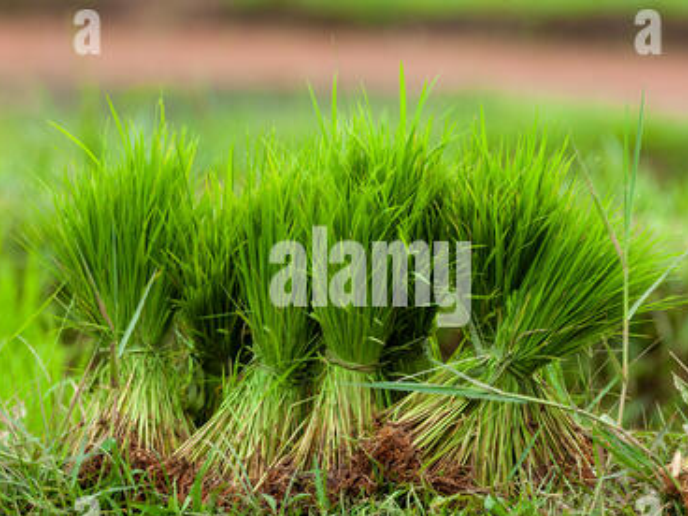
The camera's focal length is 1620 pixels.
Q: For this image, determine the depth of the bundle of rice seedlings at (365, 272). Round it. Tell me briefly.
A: Maybe 1.4 metres.
